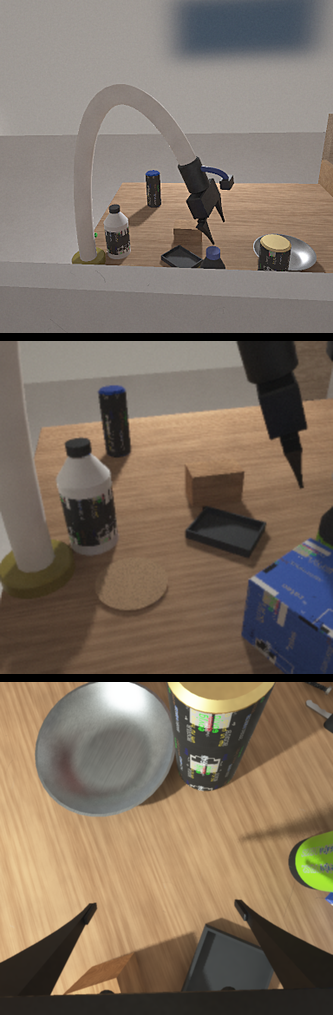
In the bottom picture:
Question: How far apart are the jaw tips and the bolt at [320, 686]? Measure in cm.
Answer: 28.4

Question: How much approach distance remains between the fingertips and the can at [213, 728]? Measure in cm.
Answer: 1.8

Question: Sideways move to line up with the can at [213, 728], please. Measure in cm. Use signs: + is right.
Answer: +3.0

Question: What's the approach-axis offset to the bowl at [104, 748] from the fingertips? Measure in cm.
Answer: 14.7

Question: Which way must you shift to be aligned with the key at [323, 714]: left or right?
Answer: right

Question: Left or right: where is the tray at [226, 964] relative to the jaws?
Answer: right

